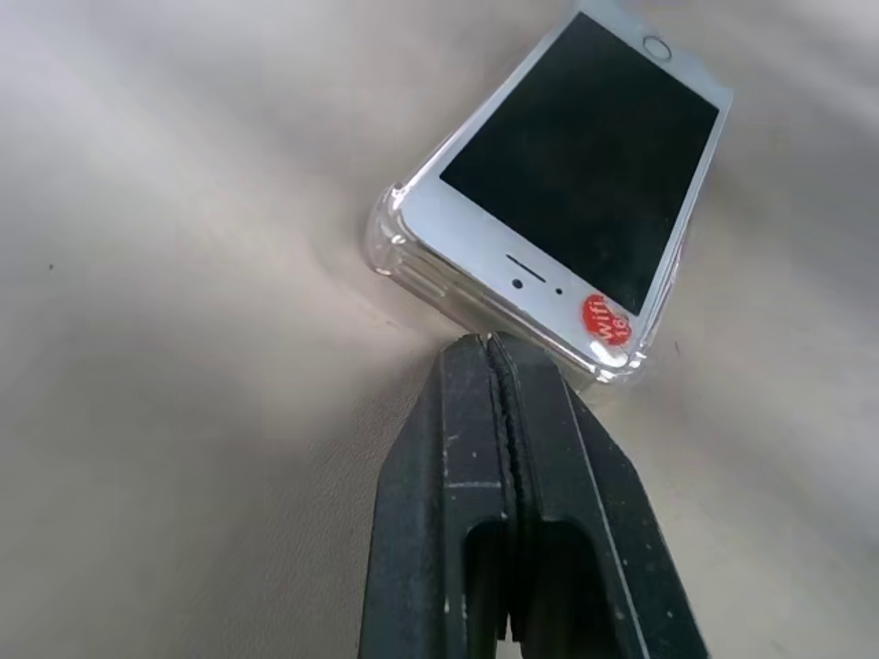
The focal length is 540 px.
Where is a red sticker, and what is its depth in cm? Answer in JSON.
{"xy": [604, 320], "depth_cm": 10.7}
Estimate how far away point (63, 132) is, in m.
0.10
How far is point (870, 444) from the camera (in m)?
0.12
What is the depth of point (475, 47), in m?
0.15
